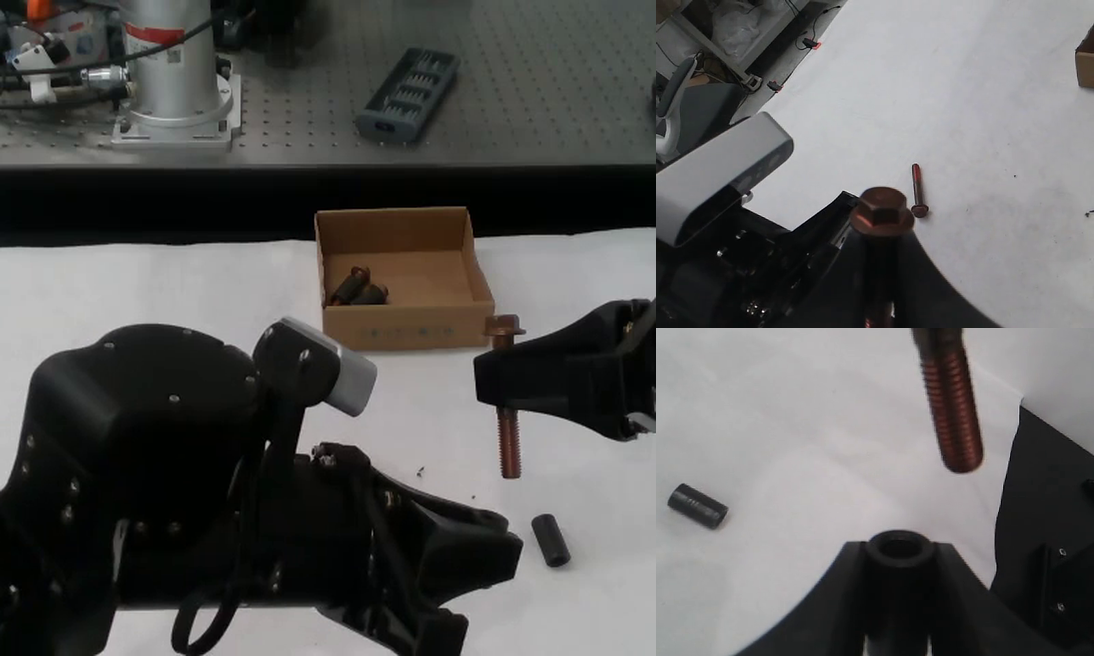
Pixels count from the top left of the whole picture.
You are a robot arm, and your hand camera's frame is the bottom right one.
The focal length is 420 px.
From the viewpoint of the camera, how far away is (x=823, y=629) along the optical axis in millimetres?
76

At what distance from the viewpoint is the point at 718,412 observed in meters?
0.343

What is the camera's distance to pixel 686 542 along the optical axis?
0.892ft

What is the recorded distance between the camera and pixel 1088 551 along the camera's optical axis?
0.372 m

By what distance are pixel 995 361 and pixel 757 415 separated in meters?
0.387

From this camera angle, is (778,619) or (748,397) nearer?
(778,619)

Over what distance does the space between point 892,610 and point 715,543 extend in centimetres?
20.3

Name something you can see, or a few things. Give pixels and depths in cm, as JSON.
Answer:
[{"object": "black sleeve", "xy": [897, 589], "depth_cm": 10.3}]

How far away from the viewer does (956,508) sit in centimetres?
40.2

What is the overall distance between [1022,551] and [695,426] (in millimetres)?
311

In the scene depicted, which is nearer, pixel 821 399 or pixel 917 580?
pixel 917 580

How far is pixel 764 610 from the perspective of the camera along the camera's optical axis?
0.268 m

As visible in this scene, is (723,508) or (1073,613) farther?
(1073,613)

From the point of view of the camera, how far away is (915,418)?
46.0cm

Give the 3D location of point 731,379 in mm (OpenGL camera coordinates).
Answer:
(-126, 100, -371)

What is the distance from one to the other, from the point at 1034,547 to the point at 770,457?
0.269m

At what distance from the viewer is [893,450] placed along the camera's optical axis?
411 millimetres

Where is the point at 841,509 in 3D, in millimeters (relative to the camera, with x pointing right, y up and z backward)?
(-27, -14, -339)
